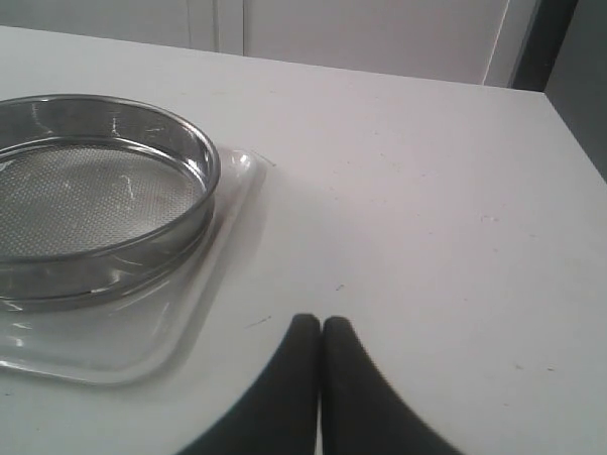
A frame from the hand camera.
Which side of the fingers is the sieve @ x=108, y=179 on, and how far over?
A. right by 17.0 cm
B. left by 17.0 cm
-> B.
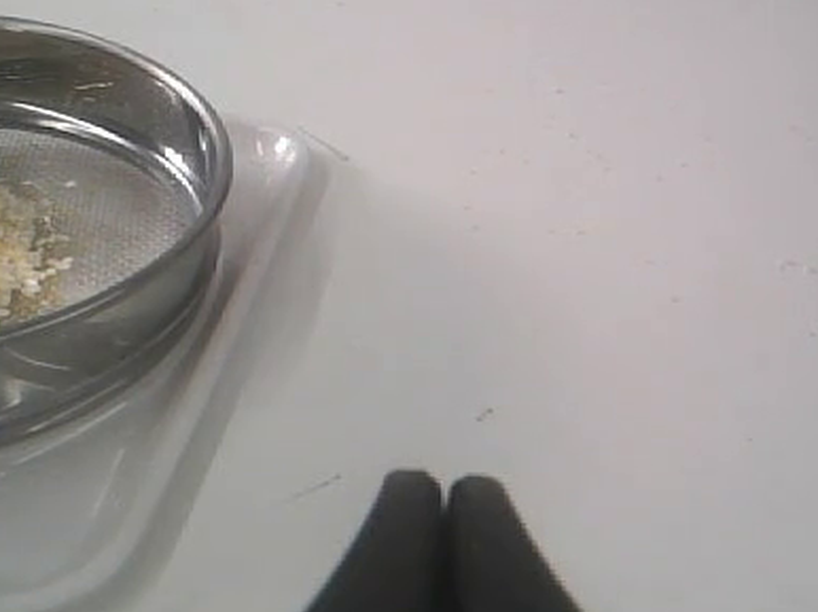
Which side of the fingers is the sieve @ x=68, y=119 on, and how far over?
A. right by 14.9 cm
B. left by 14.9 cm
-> B.
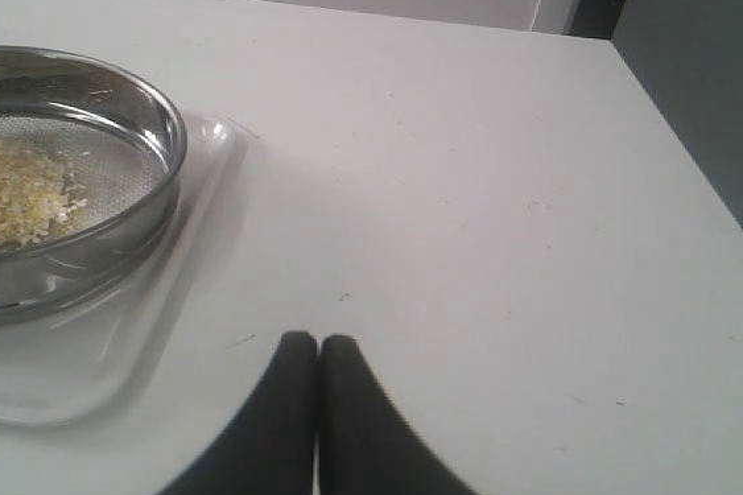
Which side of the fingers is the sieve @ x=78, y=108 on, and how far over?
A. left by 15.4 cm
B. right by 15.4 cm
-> A.
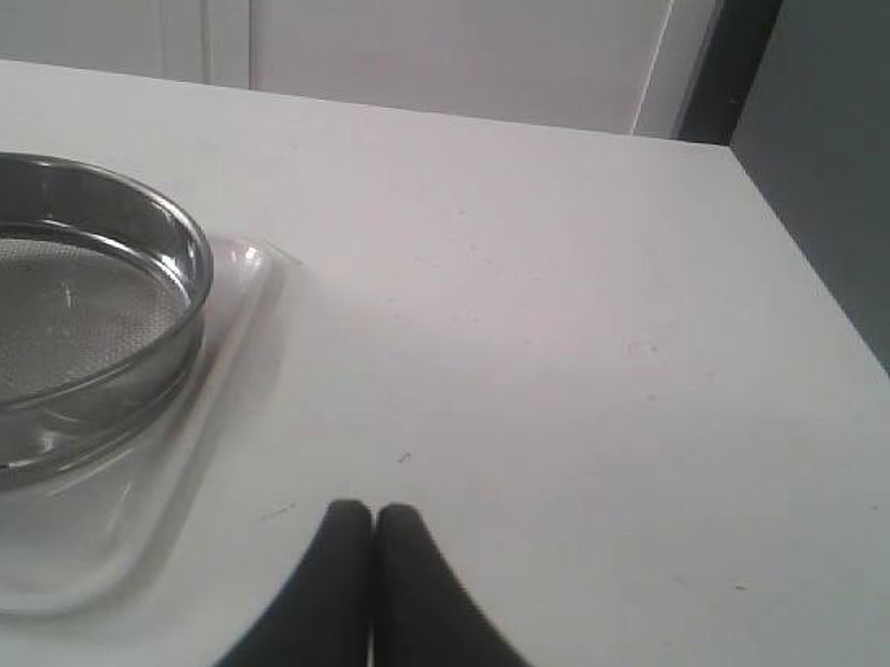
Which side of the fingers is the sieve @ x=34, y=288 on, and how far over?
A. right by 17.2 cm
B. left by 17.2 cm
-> B.
